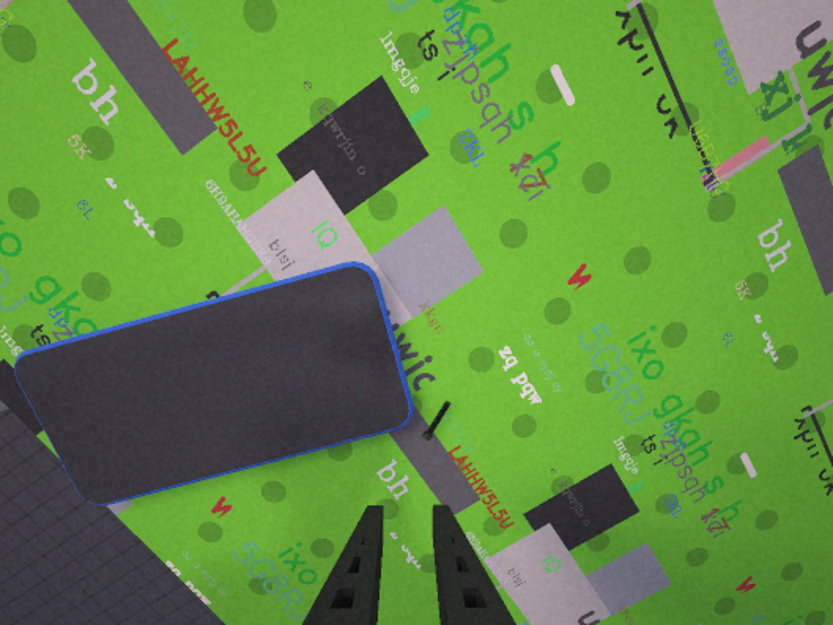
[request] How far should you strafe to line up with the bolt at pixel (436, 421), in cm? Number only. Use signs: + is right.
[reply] +1.4
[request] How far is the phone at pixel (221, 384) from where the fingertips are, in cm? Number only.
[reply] 10.2
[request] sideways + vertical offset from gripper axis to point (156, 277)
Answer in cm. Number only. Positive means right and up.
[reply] [-10.7, +6.6]
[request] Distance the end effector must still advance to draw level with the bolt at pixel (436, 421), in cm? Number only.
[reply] 6.7
